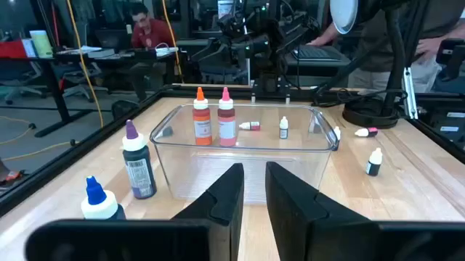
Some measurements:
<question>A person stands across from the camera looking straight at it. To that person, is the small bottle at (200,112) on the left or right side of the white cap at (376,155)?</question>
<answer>right</answer>
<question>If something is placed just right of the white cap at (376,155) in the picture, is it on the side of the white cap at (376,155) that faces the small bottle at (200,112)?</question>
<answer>no</answer>
